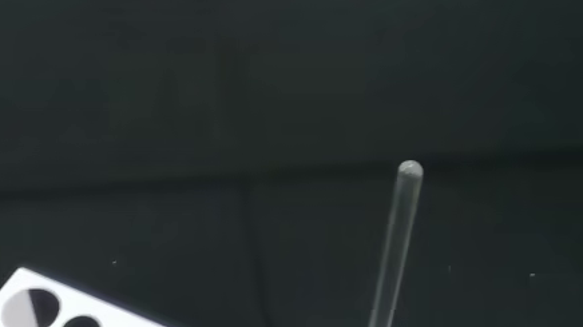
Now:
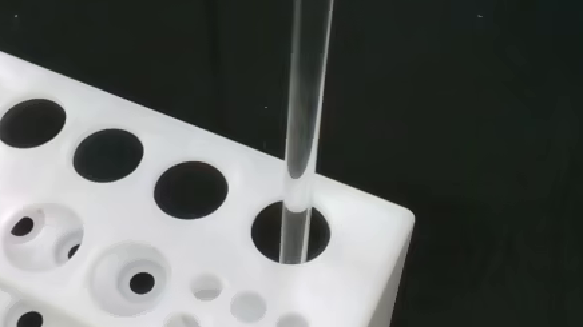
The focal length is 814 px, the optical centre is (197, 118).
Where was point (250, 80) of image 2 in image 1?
[292, 315]
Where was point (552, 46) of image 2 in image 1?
[504, 289]
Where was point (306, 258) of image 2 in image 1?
out of view
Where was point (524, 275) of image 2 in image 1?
out of view
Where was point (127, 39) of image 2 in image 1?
[199, 281]
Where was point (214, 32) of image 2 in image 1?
[262, 276]
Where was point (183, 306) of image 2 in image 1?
out of view
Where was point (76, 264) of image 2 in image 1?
out of view
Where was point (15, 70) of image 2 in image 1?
out of view
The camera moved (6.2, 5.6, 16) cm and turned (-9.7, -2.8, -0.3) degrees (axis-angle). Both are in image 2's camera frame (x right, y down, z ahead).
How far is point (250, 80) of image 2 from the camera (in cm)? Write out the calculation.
Match in image 1: (292, 315)
Lens distortion: small
Without the rotation = (292, 315) rotated by (9.7, 2.8, 0.3) degrees = (329, 175)
Disparity in y = 175 - 80 = 95 px
Pixels from centre = 175 - 118 = 57 px
Depth = (focal length * move down - pixels from centre * move ahead) / disparity = (814 * 5.6 - 57 * 16) / 95 = (4558.4 - 912) / 95 = 3646.4 / 95 = 38.4 cm
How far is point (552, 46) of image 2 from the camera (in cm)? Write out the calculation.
Match in image 1: (504, 289)
Lens distortion: small
Without the rotation = (504, 289) rotated by (9.7, 2.8, 0.3) degrees = (543, 152)
Disparity in y = 152 - 46 = 106 px
Pixels from centre = 152 - 118 = 34 px
Depth = (focal length * move down - pixels from centre * move ahead) / disparity = (814 * 5.6 - 34 * 16) / 106 = (4558.4 - 544) / 106 = 4014.4 / 106 = 37.9 cm
